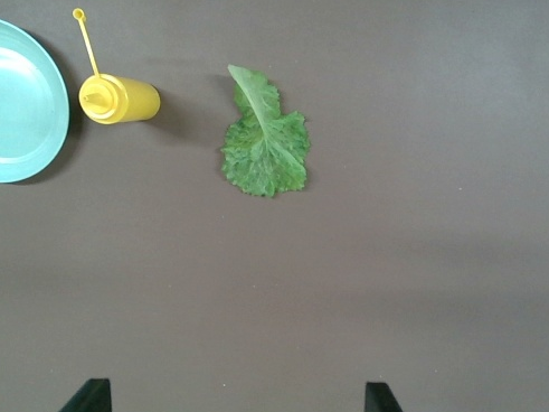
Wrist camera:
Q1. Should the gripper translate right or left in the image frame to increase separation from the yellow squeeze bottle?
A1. right

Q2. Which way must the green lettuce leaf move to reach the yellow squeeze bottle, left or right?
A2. left

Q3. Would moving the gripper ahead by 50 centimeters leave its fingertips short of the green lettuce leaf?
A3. no

